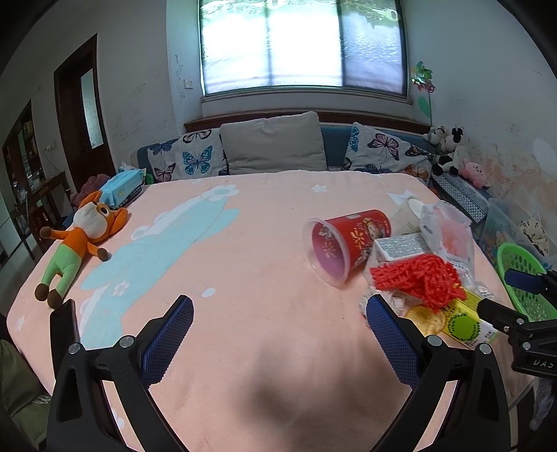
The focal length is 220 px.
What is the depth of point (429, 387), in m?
0.040
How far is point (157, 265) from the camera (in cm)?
33.1
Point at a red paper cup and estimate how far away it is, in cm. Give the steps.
Pixel: (327, 253)
Edges: (311, 266), (367, 211)
Size in pixels = sqrt((367 - 311)^2 + (266 - 211)^2) = 78 px
True size: about 11.5 cm
Depth = focal length * true size / size in pixels = 220 * 11.5 / 78 = 32.4 cm
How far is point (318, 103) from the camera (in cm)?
163.9
